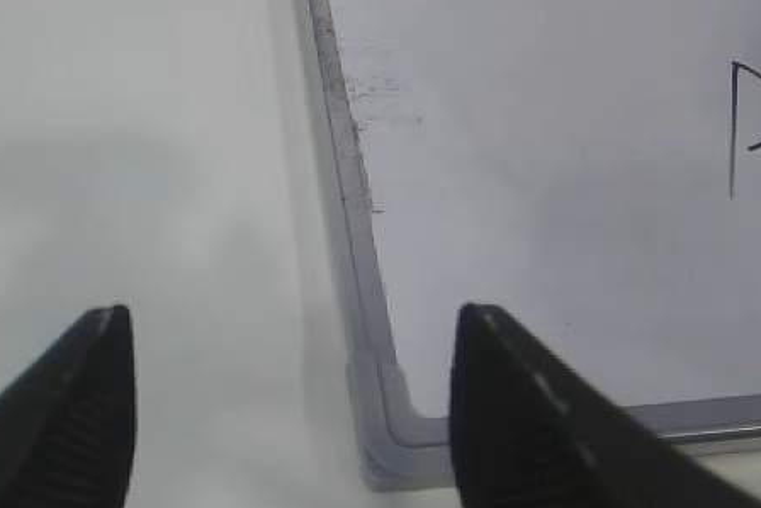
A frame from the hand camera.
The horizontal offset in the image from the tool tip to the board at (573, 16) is 14.9 centimetres right.
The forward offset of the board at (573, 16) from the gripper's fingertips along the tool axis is 33.0 centimetres.
